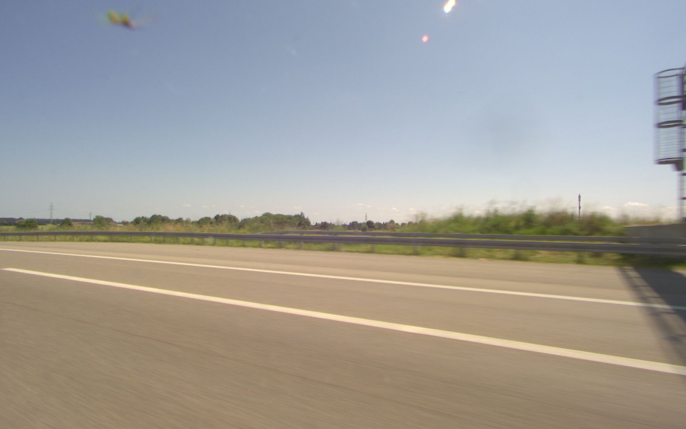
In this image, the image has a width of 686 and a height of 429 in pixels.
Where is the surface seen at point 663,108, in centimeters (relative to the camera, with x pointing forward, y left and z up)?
(1494, -1194, 381)

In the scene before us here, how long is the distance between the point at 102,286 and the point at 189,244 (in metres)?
14.8

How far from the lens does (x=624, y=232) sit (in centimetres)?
1567

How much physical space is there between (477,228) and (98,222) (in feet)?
127

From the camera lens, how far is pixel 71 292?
7.85m

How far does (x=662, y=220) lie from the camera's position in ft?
52.9

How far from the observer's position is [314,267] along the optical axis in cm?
1225

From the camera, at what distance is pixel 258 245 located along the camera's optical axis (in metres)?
21.5

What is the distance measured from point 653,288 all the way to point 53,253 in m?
21.2

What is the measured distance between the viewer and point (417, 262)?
45.6 ft

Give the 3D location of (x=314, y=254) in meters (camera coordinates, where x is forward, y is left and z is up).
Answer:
(17.15, 1.25, -1.66)

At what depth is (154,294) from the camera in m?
7.69

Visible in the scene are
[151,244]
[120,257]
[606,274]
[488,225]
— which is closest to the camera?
[606,274]

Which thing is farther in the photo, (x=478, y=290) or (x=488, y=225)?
(x=488, y=225)

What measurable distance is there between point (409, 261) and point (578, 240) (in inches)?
228

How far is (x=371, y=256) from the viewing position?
53.1 feet

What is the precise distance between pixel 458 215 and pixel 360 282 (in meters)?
12.0

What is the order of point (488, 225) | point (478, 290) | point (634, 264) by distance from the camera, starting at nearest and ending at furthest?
point (478, 290)
point (634, 264)
point (488, 225)

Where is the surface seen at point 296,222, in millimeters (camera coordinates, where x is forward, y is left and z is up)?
(27636, 3359, -548)

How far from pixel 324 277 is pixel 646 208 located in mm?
14698

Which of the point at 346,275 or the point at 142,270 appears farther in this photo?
the point at 142,270

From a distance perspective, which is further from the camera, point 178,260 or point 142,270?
point 178,260

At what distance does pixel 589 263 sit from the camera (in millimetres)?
13667
